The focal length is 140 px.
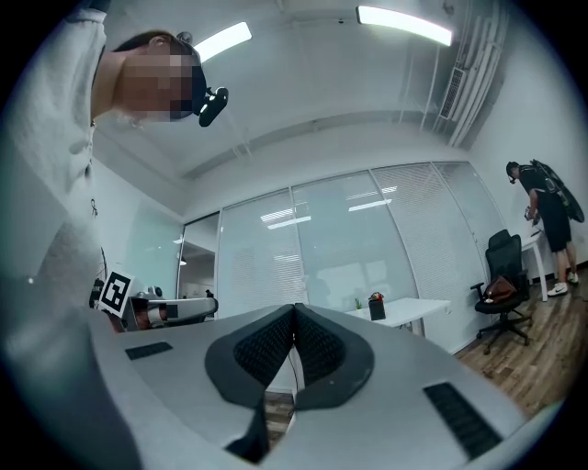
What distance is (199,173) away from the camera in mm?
2413

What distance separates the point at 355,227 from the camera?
140.2cm

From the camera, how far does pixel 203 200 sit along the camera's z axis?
2102 millimetres

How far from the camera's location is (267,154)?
2.137 metres

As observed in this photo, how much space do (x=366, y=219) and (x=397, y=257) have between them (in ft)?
1.665

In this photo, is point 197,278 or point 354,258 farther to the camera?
point 197,278

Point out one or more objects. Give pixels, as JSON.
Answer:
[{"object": "chair", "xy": [504, 261]}]

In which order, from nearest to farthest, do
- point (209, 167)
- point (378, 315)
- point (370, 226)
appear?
point (378, 315) → point (370, 226) → point (209, 167)

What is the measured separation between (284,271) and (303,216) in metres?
0.655

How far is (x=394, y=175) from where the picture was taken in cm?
150.9

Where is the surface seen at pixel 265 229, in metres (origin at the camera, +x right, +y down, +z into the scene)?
(-0.355, -0.074, 1.638)

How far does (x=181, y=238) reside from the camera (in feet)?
6.482

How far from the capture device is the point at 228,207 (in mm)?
1913

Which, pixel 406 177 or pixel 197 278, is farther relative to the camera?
pixel 197 278

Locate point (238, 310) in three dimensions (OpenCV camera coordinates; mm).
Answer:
(-613, 826, 1342)

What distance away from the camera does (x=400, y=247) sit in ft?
3.971

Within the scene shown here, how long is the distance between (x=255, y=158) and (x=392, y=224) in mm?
2285

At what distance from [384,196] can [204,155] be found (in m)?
2.849
